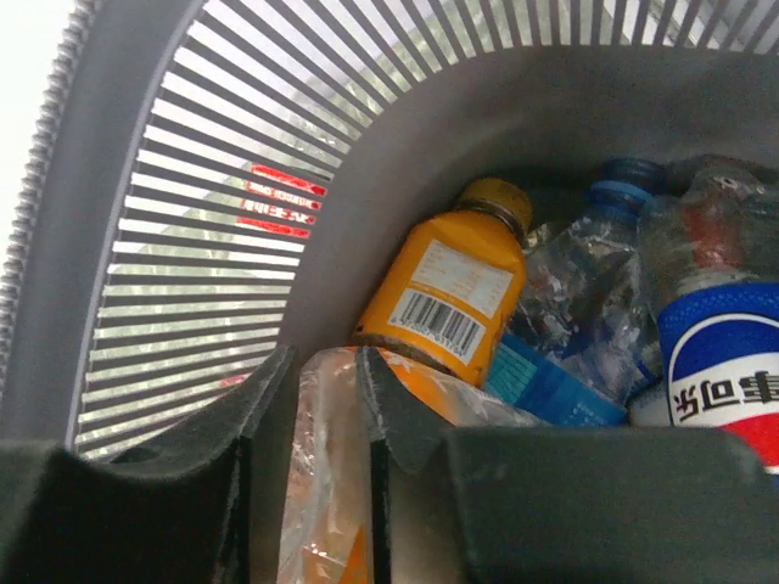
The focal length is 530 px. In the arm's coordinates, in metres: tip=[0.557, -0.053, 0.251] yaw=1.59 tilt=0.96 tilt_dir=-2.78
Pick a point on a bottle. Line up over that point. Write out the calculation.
Bottle: at (443, 301)
Where the gripper would land: (410, 337)
Error right in the picture: about 0.010 m
Error up in the picture: about 0.015 m
Picture right, in the arm's axes = (cos(yaw), sin(yaw)) = (cos(1.59), sin(1.59)) = (-0.019, 1.000)
Picture up, in the arm's axes = (-sin(yaw), cos(yaw)) = (-1.000, -0.019)
Move = error right * picture right + error up * picture up = 0.010 * (-0.019, 1.000) + 0.015 * (-1.000, -0.019) = (-0.015, 0.010) m
Goal = tip + move = (0.557, -0.053) + (-0.015, 0.010) = (0.542, -0.043) m
Length of the move = sqrt((-0.015)^2 + 0.010^2) = 0.018 m
Lined up before moving (within 0.02 m)? 0.018 < 0.02, so yes
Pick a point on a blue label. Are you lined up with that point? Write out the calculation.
Blue label: at (756, 346)
Where the gripper would land: (410, 337)
Error right in the picture: about 0.114 m
Error up in the picture: about 0.001 m
Picture right, in the arm's axes = (cos(yaw), sin(yaw)) = (cos(1.59), sin(1.59)) = (-0.019, 1.000)
Picture up, in the arm's axes = (-sin(yaw), cos(yaw)) = (-1.000, -0.019)
Move = error right * picture right + error up * picture up = 0.114 * (-0.019, 1.000) + 0.001 * (-1.000, -0.019) = (-0.003, 0.114) m
Goal = tip + move = (0.557, -0.053) + (-0.003, 0.114) = (0.554, 0.061) m
Length of the move = sqrt((-0.003)^2 + 0.114^2) = 0.114 m
Lined up (within 0.02 m)? 0.114 >= 0.02, so no
